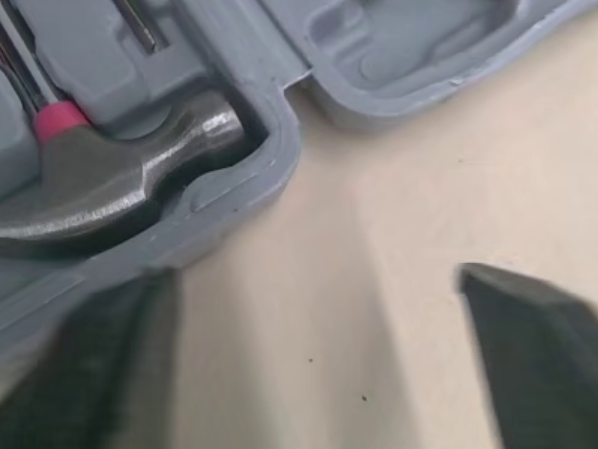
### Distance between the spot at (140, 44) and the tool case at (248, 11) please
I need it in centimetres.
Somewhere around 2.8 centimetres.

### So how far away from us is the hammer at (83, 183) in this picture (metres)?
Somewhere near 0.127 metres.

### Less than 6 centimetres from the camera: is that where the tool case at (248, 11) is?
Nope.

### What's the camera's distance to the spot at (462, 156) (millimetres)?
It's about 150 millimetres away.

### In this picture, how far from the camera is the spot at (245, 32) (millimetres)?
I'd say 137 millimetres.

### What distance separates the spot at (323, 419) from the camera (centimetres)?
Roughly 13.4 centimetres from the viewpoint.

